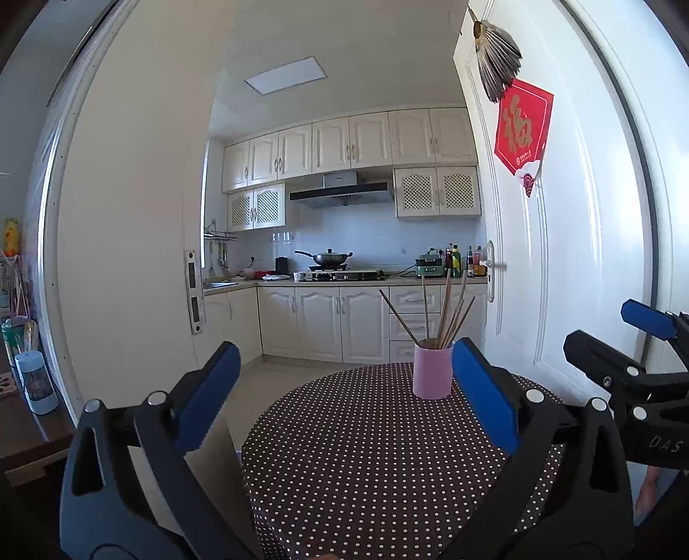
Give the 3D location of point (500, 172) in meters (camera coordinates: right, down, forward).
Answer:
(0.535, -0.328, 0.784)

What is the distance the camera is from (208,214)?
2360 millimetres

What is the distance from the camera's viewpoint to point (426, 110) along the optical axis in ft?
6.374

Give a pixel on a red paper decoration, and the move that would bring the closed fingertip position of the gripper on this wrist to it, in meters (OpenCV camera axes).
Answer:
(522,129), offset (0.495, -0.418, 0.431)

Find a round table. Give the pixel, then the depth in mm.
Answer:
(366, 465), 280 mm

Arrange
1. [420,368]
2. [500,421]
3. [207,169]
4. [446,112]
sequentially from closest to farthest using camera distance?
[500,421] → [420,368] → [446,112] → [207,169]

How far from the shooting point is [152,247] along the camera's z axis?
12.34 inches

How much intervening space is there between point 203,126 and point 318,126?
207.8 cm

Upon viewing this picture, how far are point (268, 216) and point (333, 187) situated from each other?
75.2cm

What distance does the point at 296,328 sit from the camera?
219.1 centimetres

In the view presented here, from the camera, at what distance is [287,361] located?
2230 mm

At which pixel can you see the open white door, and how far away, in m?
(556, 267), 0.510 m

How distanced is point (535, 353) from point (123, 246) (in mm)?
915

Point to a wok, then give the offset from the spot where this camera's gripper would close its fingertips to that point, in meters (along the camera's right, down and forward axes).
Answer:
(330, 258), offset (-0.148, -0.102, 2.187)

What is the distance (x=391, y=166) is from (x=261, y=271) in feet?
5.604

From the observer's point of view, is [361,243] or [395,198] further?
[361,243]

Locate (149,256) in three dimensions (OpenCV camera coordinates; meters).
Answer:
(-0.284, -0.014, 0.307)

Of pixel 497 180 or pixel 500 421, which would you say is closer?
pixel 500 421

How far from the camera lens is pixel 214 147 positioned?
7.758 feet

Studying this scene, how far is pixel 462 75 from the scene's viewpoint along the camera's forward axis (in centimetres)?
90.6

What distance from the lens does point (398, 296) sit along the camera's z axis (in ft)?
6.385
